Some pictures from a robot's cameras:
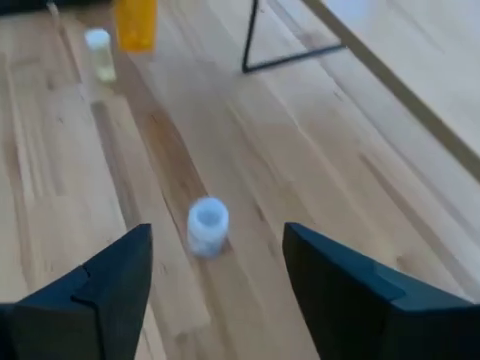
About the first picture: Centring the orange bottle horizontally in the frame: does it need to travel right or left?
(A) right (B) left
A

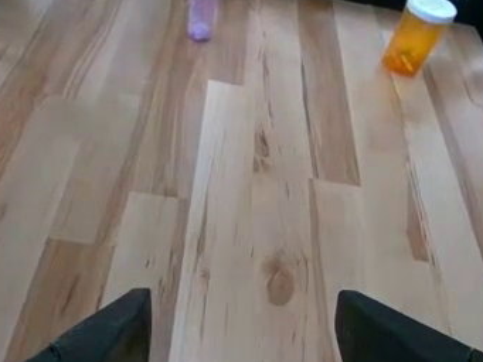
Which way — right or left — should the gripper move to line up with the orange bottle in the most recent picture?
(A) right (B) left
A

